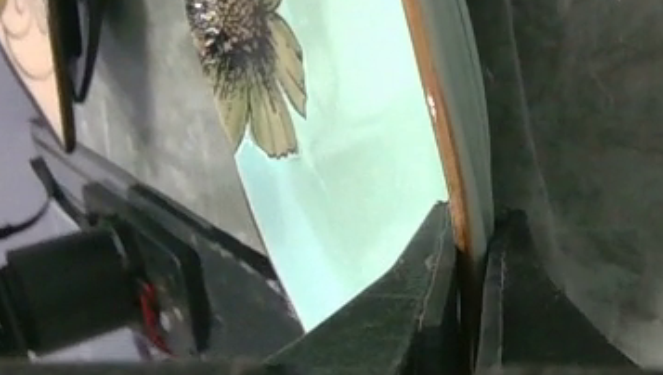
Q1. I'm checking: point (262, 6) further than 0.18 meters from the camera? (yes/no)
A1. yes

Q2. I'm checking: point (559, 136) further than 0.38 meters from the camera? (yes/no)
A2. no

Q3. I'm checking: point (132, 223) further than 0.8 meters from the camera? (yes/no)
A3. no

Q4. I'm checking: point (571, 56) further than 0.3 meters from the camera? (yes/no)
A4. no

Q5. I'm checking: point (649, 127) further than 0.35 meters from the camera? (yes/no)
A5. no

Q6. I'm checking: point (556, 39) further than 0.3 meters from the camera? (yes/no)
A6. no

